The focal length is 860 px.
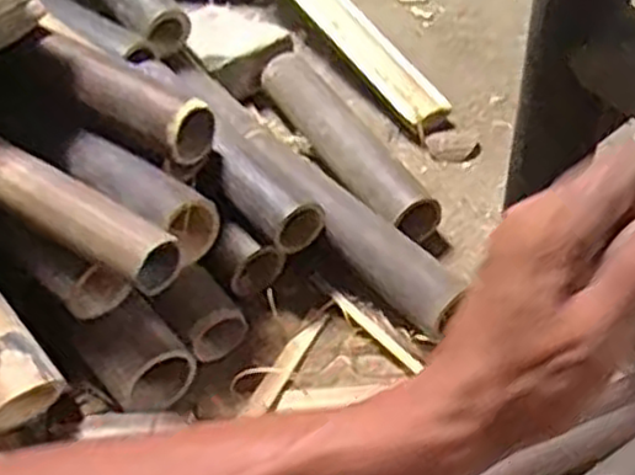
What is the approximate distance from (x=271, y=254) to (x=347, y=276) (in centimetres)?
8.2

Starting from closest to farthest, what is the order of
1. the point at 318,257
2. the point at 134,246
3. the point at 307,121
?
the point at 134,246
the point at 318,257
the point at 307,121

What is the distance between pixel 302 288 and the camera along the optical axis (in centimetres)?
90.2

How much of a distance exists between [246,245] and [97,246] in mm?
191

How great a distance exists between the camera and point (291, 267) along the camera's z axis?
35.15 inches

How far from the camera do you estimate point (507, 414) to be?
1.009ft

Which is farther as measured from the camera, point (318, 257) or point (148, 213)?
point (318, 257)

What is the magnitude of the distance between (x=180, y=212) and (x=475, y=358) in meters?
0.457

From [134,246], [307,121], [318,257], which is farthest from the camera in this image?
[307,121]

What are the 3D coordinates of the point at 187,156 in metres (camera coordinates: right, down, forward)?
(-0.110, -0.068, 0.792)

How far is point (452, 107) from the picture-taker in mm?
1076

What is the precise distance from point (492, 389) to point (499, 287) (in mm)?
38

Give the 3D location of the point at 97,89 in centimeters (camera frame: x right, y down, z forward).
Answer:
(-18.4, -12.4, 79.9)

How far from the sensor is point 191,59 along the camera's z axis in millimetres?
1083

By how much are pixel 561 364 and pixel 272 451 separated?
4.76 inches

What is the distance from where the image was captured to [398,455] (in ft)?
1.061

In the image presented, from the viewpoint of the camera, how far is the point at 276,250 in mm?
859

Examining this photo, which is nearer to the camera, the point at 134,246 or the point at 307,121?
the point at 134,246

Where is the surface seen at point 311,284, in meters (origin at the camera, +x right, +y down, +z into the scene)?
(-0.004, 0.050, 0.902)

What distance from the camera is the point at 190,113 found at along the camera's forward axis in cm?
77.1

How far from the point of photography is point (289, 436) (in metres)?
0.342

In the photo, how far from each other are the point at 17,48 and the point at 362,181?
13.21 inches
